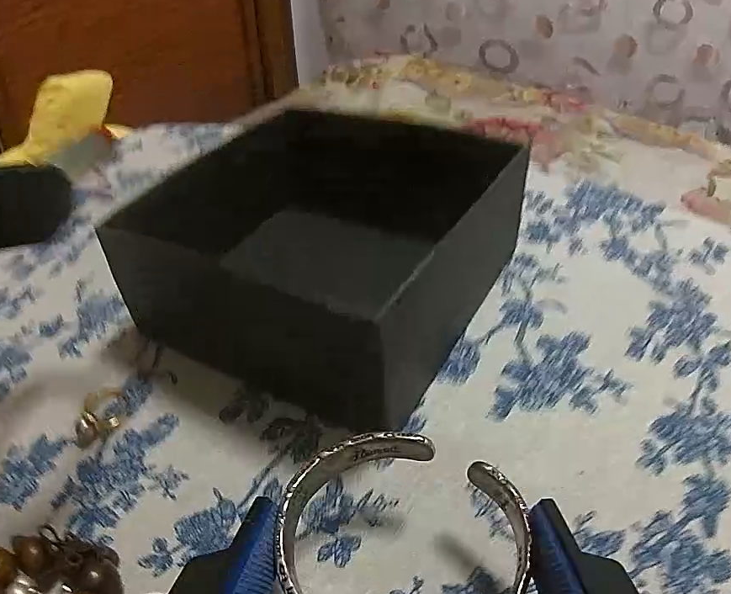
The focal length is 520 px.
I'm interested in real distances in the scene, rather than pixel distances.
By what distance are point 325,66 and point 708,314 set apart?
7.568 feet

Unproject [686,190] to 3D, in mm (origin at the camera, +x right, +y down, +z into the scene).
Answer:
(624, -236, 873)

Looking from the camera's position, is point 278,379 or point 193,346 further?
point 193,346

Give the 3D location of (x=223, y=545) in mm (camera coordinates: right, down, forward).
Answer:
(-44, 73, 140)

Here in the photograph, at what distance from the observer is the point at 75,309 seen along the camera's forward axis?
0.24m

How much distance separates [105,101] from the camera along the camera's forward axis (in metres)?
0.61

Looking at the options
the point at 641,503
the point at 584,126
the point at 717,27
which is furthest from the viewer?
the point at 717,27

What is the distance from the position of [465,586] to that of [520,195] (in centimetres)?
15.4

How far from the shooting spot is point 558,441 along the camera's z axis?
0.522 ft

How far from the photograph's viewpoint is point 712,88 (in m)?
1.50

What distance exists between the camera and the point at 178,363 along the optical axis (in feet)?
0.66

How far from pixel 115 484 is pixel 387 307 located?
0.380 feet

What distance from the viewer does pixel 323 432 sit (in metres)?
0.17

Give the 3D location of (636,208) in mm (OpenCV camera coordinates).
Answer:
(155, -57, 271)

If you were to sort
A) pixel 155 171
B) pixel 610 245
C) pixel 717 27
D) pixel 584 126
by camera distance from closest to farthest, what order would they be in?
pixel 610 245, pixel 155 171, pixel 584 126, pixel 717 27

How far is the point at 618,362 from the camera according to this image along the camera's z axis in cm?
18.4

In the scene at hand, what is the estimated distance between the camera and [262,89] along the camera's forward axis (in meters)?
1.32

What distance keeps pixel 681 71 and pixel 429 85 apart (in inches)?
41.94

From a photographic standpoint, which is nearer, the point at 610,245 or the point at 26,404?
the point at 26,404

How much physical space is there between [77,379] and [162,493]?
0.08 m

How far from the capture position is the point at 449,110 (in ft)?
3.86

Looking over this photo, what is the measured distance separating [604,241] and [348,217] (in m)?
0.13

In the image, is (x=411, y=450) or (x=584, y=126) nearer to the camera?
(x=411, y=450)
